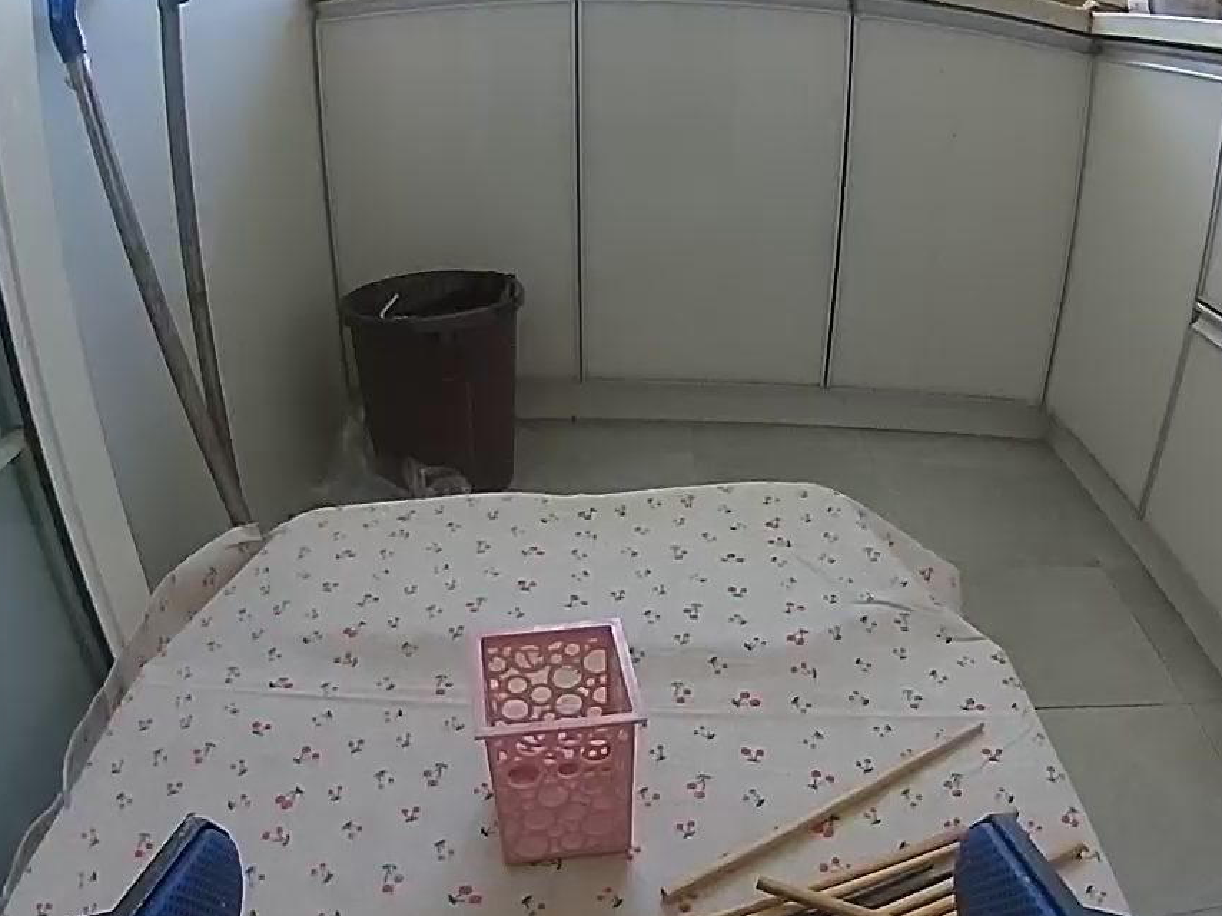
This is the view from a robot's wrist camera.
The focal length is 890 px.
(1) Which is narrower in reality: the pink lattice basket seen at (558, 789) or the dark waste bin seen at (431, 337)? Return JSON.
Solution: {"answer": "pink lattice basket"}
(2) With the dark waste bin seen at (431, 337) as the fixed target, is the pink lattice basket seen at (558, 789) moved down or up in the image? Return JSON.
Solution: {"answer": "up"}
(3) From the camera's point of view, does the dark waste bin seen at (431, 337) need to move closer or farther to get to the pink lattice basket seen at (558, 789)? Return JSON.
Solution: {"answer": "closer"}
